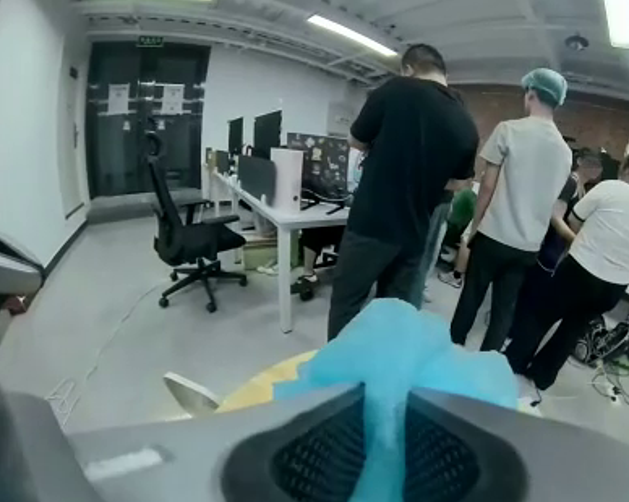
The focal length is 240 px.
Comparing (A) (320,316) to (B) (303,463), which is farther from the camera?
(A) (320,316)

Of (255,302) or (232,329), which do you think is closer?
(232,329)

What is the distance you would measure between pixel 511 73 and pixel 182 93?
4750mm

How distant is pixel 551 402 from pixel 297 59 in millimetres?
5280

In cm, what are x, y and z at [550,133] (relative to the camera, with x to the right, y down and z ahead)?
(98.1, -54.7, 69.4)

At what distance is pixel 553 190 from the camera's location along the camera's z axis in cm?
74.6

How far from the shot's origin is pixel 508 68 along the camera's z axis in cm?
215.4

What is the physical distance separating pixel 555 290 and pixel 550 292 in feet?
0.107

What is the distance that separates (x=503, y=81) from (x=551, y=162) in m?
2.800

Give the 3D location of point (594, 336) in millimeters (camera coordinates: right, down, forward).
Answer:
(2097, 659, 1036)

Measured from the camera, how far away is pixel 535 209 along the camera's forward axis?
80.1 centimetres

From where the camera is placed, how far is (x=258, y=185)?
1510 millimetres

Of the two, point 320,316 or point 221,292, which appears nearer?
point 320,316

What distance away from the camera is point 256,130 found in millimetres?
1747

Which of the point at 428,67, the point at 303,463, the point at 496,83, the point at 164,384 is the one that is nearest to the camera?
the point at 303,463

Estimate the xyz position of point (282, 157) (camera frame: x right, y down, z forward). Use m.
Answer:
(-0.170, -0.469, 1.236)

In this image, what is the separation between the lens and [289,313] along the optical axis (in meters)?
1.508

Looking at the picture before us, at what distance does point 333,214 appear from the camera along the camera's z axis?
1.412m

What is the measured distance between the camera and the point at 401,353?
10.0 cm

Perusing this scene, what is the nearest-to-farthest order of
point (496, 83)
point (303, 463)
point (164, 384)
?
point (303, 463) → point (164, 384) → point (496, 83)

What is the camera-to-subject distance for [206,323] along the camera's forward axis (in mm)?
1606

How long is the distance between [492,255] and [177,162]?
451.1 centimetres

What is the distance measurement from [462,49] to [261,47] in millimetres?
2950
